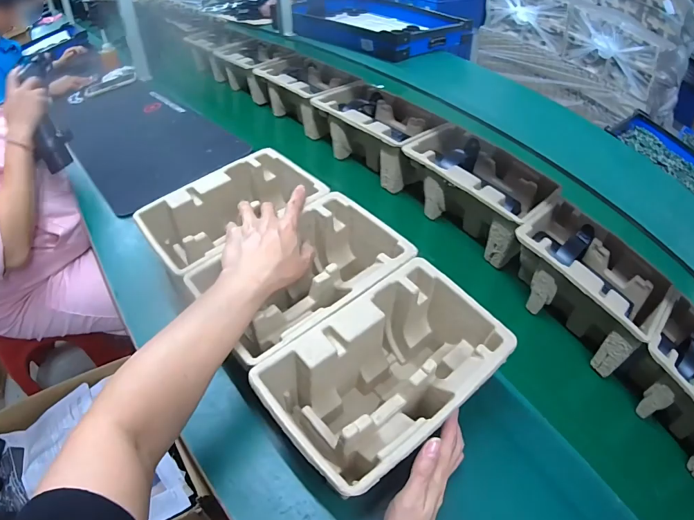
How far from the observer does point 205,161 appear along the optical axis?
0.765 m

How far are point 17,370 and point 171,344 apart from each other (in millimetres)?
925

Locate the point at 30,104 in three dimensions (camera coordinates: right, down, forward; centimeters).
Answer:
(-56.5, -30.1, 58.2)

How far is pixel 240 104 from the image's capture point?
3.376 feet

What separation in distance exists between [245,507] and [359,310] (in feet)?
0.754

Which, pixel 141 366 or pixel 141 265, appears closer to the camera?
pixel 141 366

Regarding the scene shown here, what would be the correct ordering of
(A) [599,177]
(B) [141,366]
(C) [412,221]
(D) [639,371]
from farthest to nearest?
(A) [599,177] > (C) [412,221] > (D) [639,371] > (B) [141,366]

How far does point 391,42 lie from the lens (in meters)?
1.130

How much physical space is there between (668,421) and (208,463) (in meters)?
0.593

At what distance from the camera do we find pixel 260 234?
17.44 inches

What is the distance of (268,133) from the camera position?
0.978 m

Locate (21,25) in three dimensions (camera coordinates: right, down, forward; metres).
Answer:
(-1.108, -0.875, 1.001)

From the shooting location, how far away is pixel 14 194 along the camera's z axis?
1.821 ft

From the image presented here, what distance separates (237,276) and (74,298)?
23.04 inches

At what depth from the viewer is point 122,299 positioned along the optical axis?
0.546 m

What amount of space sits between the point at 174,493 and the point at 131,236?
20.64 inches

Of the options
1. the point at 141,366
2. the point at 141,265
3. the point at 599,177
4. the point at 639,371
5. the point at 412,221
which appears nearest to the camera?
the point at 141,366

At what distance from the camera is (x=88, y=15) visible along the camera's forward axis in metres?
2.099

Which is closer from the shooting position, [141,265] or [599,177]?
[141,265]

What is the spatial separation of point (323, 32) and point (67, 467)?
1382mm

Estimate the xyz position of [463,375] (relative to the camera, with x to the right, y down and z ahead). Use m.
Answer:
(0.110, 0.104, 0.373)

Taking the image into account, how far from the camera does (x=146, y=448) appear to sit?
0.273 metres

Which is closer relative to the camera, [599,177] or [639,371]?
[639,371]
